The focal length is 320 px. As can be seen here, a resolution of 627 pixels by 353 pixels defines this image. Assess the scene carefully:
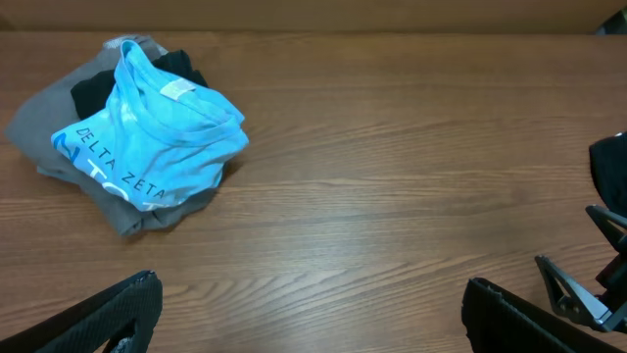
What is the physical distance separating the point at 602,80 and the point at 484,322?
3.320 feet

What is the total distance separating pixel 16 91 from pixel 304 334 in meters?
0.68

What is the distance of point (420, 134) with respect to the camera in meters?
0.66

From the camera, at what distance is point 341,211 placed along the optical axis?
56.9cm

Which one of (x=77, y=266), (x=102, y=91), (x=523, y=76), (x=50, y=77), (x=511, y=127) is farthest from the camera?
(x=523, y=76)

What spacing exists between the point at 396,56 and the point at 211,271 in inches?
23.74

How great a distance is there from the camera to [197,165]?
0.45 metres

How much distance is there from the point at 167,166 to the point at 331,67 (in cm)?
42.6

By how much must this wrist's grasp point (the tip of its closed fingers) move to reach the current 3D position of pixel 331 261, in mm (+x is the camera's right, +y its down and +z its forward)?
(29, 107, 436)

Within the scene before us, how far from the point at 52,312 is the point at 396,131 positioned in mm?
647

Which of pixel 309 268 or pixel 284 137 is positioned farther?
pixel 284 137

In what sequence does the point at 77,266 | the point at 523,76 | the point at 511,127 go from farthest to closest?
the point at 523,76
the point at 511,127
the point at 77,266

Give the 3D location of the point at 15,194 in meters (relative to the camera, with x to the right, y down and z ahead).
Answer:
(-0.488, 0.029, 0.513)

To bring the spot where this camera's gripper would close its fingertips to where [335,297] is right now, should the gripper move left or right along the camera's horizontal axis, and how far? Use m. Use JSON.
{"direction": "right", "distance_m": 0.034}

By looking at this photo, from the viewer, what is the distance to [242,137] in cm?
50.0

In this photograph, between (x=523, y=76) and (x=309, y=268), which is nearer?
(x=309, y=268)

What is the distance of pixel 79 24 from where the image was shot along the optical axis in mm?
652

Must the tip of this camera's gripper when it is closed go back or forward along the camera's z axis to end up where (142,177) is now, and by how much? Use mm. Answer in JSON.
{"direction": "forward", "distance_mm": 318}

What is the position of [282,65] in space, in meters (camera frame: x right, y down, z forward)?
(-0.070, -0.241, 0.686)

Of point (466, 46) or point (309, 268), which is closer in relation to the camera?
point (309, 268)

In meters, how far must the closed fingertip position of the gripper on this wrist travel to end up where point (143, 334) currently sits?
0.05

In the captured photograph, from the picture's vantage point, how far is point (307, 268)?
52.2cm

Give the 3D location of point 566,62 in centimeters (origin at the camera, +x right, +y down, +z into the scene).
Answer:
(64.1, -29.2, 80.1)

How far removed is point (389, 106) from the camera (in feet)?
2.22

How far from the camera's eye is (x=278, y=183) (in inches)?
22.67

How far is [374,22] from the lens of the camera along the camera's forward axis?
73.1 cm

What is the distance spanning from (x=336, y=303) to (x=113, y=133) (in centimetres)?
40.1
